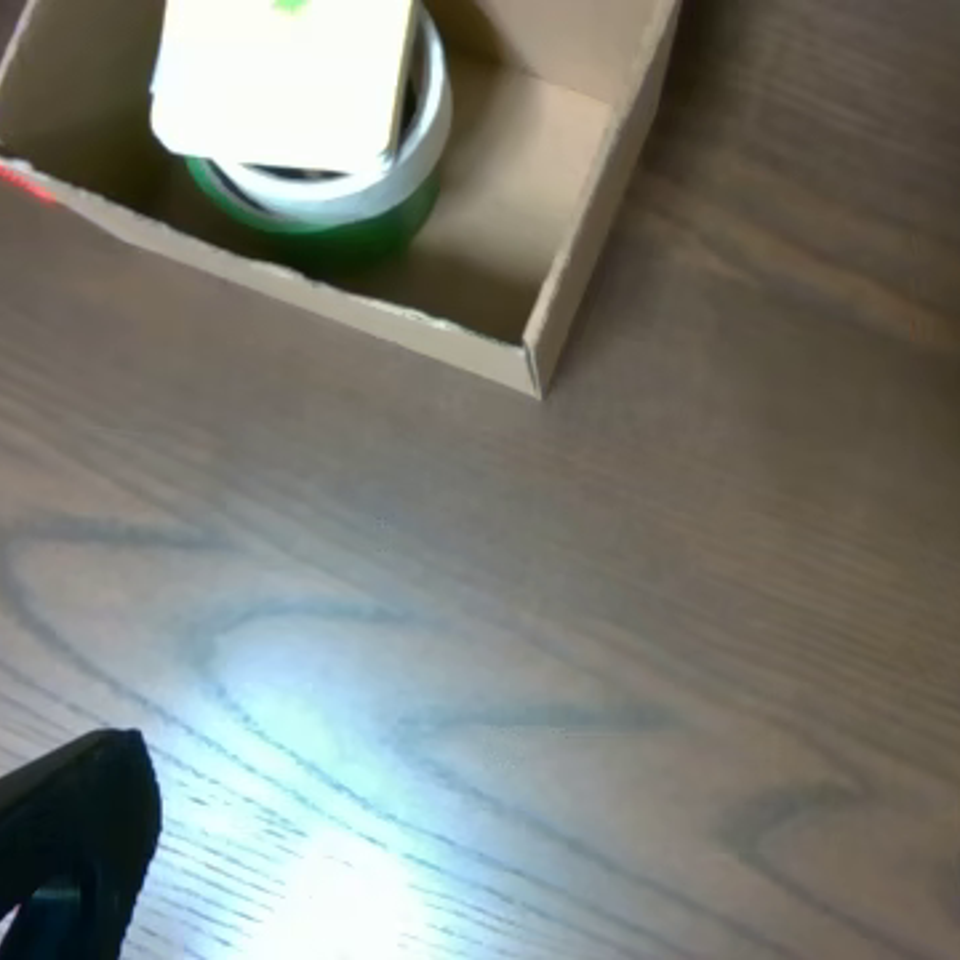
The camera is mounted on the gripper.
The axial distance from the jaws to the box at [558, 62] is 31.5 centimetres.
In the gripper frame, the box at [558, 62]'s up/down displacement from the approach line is 7.9 centimetres up.
